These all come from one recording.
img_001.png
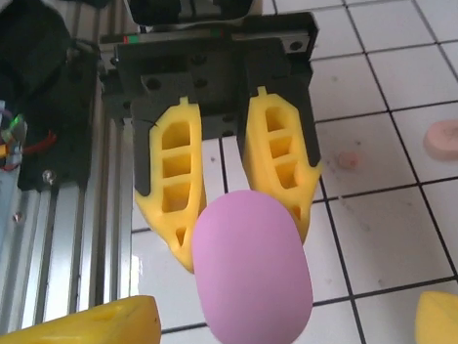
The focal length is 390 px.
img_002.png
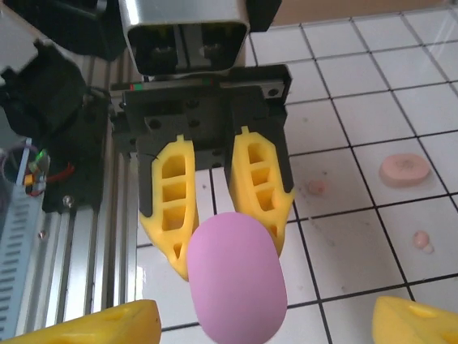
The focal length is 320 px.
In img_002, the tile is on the right.
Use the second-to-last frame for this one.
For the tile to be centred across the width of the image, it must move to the left.
